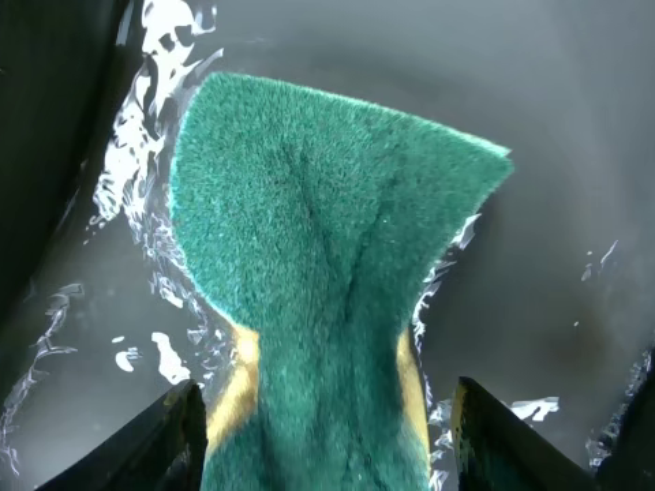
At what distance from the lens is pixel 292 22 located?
0.372 feet

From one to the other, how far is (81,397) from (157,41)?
10.0 centimetres

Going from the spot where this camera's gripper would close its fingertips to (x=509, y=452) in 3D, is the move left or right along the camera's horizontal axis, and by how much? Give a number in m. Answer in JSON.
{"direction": "right", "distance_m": 0.027}

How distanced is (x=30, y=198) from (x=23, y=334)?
4.1 centimetres

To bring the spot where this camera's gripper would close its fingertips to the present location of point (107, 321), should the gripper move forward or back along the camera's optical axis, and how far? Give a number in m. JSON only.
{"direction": "forward", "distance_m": 0.028}

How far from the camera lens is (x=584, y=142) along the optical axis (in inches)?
4.85

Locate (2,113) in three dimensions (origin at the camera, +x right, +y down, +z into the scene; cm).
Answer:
(-6.3, -2.6, 8.5)

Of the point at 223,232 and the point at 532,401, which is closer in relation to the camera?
the point at 223,232

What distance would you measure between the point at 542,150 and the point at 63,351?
5.73 inches

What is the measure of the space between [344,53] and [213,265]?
66 mm

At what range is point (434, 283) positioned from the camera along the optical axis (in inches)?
5.00

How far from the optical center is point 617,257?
12.9 cm

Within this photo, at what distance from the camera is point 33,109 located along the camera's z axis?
92 millimetres

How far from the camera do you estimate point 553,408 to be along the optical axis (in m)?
0.136

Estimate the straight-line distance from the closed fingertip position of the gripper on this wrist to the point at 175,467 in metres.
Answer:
0.032

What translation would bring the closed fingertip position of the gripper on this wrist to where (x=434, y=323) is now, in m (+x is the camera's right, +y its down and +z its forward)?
(0.032, -0.011, 0.034)

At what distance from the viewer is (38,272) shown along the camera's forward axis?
11.5 centimetres

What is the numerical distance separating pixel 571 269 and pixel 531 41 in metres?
0.065

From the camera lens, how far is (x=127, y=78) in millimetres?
112

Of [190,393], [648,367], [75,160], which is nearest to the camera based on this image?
[190,393]

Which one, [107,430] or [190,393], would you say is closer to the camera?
[190,393]

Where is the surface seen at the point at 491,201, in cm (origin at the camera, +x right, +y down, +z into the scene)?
(4.6, -1.3, 12.5)

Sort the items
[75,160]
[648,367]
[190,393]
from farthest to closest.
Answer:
[648,367] → [75,160] → [190,393]

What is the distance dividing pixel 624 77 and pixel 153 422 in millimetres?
143

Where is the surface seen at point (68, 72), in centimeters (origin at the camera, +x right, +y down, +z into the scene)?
(-5.8, -3.9, 9.8)

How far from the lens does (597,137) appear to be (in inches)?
4.85
